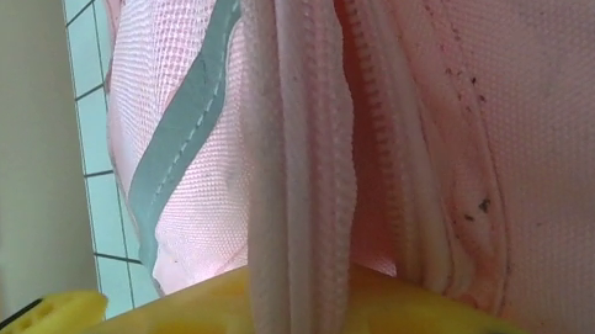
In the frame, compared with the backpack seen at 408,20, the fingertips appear lower.
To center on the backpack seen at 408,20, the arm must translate right.
